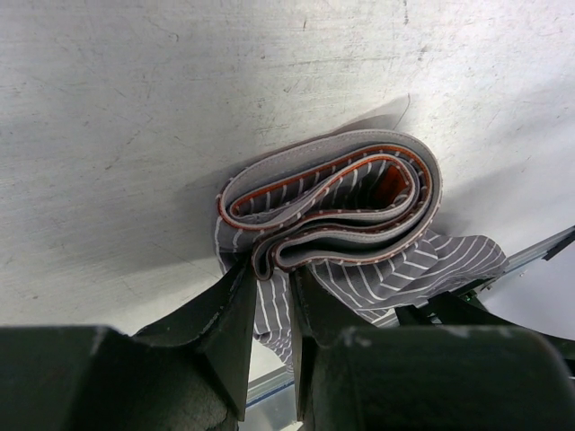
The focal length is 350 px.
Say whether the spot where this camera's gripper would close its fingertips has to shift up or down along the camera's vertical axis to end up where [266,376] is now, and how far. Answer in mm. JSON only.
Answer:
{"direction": "down", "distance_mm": 144}

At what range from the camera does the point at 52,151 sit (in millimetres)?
82

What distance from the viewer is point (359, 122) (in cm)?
12.6

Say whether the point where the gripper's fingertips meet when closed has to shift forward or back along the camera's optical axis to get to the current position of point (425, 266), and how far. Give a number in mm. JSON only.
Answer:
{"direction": "forward", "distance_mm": 31}

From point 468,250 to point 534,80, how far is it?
9.6 centimetres

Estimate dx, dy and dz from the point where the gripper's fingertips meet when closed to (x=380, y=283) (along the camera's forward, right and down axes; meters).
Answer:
(0.020, 0.051, 0.014)

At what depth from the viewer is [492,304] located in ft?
2.648

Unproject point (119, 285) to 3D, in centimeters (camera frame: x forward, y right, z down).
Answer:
(13.1, -6.2, 2.4)

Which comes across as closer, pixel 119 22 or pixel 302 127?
pixel 119 22

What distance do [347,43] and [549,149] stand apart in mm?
221

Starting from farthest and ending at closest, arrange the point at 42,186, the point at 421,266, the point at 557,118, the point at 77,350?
1. the point at 557,118
2. the point at 421,266
3. the point at 42,186
4. the point at 77,350

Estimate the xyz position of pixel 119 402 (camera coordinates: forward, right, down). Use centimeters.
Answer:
(3.6, -1.7, 1.9)

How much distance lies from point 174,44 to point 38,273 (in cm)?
8.2

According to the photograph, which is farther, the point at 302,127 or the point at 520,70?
the point at 520,70

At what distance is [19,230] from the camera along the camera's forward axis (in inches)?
3.67

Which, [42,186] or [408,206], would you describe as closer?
[42,186]

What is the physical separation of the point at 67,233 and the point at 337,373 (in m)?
0.096

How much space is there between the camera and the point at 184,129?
9.4cm

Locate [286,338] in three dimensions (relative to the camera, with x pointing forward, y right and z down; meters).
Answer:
(0.228, 0.000, 0.077)

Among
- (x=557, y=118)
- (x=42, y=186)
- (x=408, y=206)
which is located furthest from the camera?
(x=557, y=118)

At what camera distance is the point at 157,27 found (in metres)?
0.073

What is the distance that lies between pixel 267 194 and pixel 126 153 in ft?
0.162

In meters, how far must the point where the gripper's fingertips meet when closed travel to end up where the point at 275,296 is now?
0.034

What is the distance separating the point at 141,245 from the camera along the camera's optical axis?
120 millimetres

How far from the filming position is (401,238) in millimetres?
147

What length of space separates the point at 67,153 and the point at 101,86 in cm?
2.0

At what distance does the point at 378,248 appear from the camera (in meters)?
0.149
